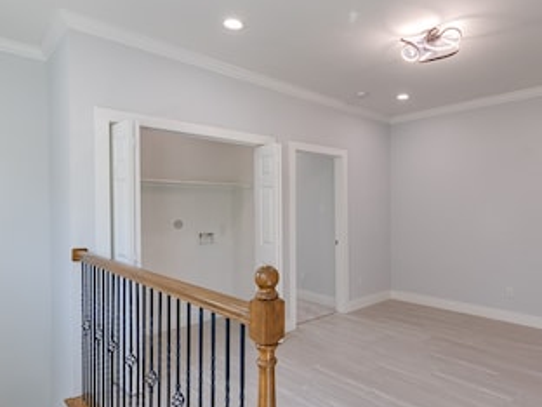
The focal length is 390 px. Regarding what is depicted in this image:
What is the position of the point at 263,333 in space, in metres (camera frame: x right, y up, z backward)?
(-0.02, -0.39, -1.14)

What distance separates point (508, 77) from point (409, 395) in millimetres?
3294

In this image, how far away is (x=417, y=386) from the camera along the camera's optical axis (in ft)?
9.37

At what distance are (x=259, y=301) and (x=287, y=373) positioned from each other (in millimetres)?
2347

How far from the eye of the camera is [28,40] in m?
3.26

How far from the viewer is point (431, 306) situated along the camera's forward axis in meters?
5.09

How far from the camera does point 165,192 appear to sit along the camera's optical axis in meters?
4.69

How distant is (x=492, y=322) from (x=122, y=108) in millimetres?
4549

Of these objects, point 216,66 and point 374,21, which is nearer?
point 374,21

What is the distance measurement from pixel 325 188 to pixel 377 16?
126 inches

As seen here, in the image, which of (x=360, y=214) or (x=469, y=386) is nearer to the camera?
(x=469, y=386)

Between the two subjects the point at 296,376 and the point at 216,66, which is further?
the point at 216,66

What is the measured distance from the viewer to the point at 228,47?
335 cm

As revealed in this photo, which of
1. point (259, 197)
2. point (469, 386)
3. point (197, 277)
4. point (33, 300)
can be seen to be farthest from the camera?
point (197, 277)

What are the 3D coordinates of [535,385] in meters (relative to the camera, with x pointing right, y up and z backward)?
(2.05, -1.40, -2.81)

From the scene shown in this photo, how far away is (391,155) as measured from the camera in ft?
18.5

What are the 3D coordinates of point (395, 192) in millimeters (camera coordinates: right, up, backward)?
(1858, 150, -5589)

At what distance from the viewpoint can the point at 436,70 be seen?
3765 millimetres

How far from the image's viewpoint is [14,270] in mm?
3250

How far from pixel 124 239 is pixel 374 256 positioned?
3.59m

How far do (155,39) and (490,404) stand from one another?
3.71 m

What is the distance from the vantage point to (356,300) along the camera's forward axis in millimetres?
5099

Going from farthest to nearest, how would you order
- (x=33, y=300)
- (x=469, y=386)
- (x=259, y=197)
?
(x=259, y=197) > (x=33, y=300) > (x=469, y=386)
